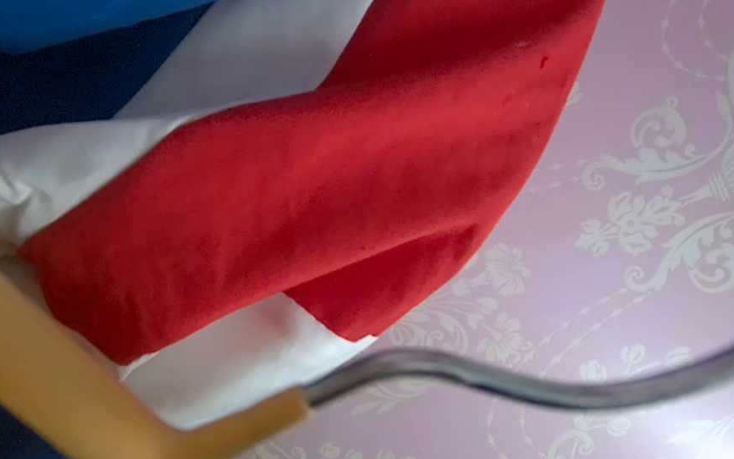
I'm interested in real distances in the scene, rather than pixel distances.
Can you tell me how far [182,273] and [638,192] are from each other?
1.857 ft

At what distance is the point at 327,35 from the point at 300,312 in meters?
0.083

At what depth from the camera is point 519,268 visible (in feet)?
2.067

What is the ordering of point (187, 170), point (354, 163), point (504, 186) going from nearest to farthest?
point (187, 170) → point (354, 163) → point (504, 186)

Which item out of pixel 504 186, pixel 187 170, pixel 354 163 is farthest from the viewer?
pixel 504 186

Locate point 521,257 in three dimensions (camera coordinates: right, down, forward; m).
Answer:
(0.147, 0.027, 0.629)

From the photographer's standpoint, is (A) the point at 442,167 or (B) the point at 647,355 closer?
(A) the point at 442,167

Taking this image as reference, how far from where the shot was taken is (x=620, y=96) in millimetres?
628

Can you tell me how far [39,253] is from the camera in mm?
142

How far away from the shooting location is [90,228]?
143 millimetres

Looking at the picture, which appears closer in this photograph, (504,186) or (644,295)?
(504,186)

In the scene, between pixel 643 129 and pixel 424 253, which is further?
pixel 643 129

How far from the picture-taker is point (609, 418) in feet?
2.072

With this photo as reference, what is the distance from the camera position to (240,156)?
15.7 cm

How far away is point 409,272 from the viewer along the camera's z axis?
0.627 ft

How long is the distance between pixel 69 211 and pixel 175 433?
0.290 feet

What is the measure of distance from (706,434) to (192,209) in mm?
629

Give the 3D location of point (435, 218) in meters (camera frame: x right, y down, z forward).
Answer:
(0.019, -0.003, 0.184)

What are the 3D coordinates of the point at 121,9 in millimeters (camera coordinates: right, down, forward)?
(-70, -59, 153)

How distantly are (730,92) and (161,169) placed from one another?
62.2 centimetres

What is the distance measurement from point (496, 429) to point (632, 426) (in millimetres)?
125

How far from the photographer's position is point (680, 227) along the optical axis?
630mm

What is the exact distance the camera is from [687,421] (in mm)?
631
